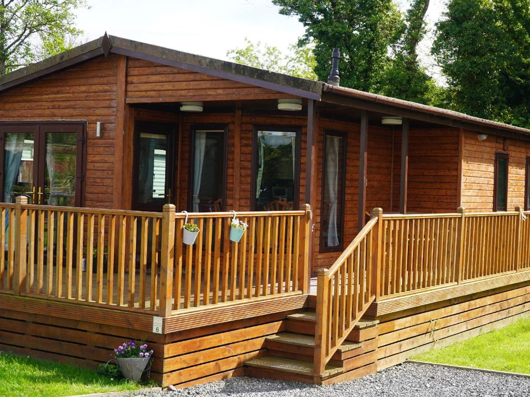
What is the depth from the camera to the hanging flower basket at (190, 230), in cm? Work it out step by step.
Opposite edges: (186, 211), (187, 245)
True size across the line of sight: about 30.1 cm
Size in pixels = sqrt((187 - 186)^2 + (245 - 211)^2) = 34 px
Focal length: about 680 px
Distance from the camera = focal length * true size / size in pixels = 680 * 30.1 / 34 = 602.0 cm
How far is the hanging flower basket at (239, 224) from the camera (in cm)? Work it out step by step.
Opposite edges: (234, 211), (233, 242)
True size across the line of sight: about 30.0 cm
Size in pixels = sqrt((234 - 233)^2 + (242 - 211)^2) = 31 px
Distance from the camera = focal length * true size / size in pixels = 680 * 30.0 / 31 = 658.1 cm
